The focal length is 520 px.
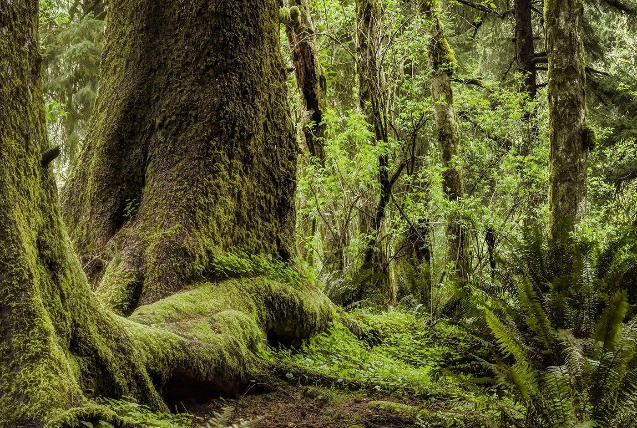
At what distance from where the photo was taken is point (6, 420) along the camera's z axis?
89.7 inches

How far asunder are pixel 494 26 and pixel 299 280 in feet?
61.7

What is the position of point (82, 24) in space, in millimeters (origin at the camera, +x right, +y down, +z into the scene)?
(-6747, -5409, 14812)

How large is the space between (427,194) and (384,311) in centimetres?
431

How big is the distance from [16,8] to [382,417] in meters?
3.33

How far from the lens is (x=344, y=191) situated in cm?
1054

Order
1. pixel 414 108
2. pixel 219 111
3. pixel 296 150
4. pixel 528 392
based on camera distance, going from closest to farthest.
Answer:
pixel 528 392, pixel 219 111, pixel 296 150, pixel 414 108

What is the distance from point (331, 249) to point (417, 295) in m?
2.60

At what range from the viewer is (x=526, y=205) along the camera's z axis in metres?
14.8

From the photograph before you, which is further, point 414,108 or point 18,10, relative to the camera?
point 414,108

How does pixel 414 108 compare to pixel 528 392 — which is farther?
pixel 414 108

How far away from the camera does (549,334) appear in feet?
13.5

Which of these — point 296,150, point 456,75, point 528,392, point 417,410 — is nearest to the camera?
point 528,392

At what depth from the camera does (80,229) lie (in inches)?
208

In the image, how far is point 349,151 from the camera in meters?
16.7

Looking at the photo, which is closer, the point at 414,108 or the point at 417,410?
the point at 417,410

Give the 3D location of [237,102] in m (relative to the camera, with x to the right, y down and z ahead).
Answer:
(-0.86, -1.18, 5.49)

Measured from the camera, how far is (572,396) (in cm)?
314

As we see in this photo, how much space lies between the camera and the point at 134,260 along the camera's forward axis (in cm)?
458

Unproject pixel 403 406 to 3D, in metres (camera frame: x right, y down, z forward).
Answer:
(0.63, 1.43, 3.86)

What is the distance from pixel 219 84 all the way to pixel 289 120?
1155 millimetres

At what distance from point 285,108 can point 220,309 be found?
2862 mm

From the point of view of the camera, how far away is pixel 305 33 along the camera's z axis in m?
11.1
